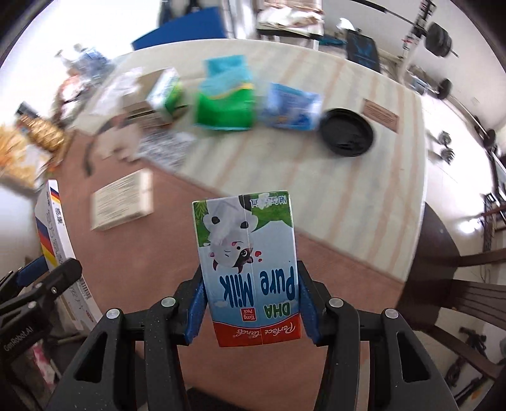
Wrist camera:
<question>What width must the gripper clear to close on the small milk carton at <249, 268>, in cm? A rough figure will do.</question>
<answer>around 5 cm</answer>
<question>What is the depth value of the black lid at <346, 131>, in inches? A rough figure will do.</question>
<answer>around 10 in</answer>
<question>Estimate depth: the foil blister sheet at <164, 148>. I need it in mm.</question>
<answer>around 290 mm</answer>
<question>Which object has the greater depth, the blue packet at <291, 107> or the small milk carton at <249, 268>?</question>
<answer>the blue packet</answer>
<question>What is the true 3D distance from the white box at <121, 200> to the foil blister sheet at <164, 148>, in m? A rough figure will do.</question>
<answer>around 0.11 m</answer>
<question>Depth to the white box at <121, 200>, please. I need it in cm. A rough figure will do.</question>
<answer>around 26 cm</answer>
